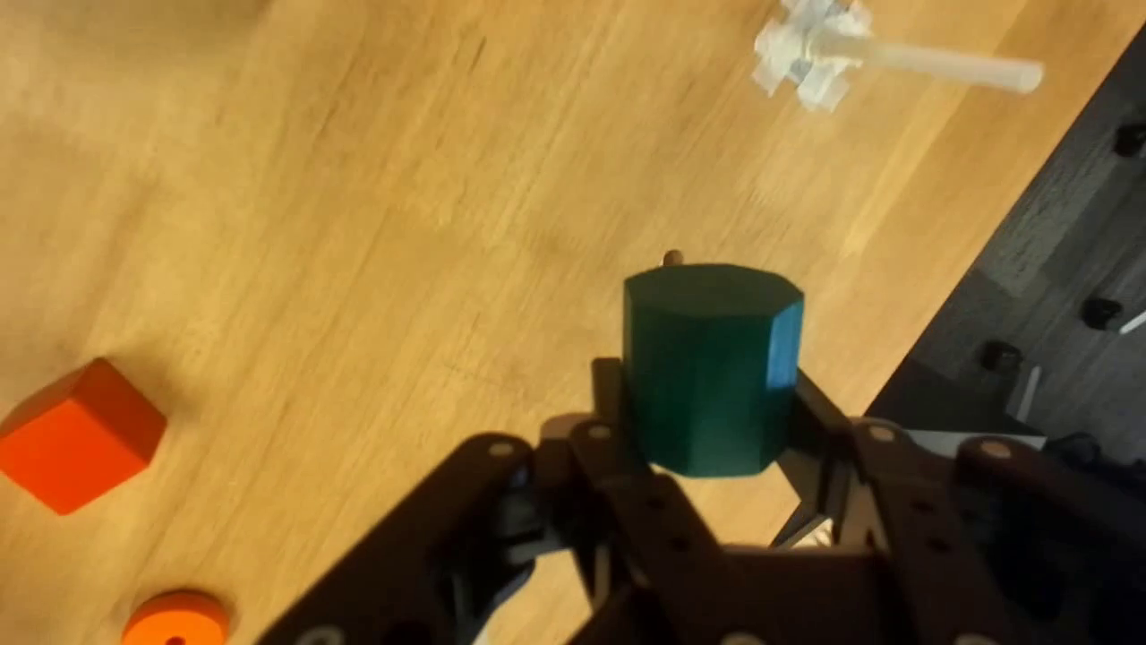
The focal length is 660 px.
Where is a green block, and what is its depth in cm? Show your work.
Location: (707, 384)
Endpoints: (624, 367), (797, 374)
Apparent span = sqrt((797 - 624)^2 + (374 - 367)^2) = 173 px
True span: about 3.7 cm
Distance from the camera = focal length * true span / apparent span = 660 * 3.7 / 173 = 14.1 cm
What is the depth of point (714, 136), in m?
0.26
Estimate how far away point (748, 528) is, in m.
0.36
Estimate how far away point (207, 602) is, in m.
0.27
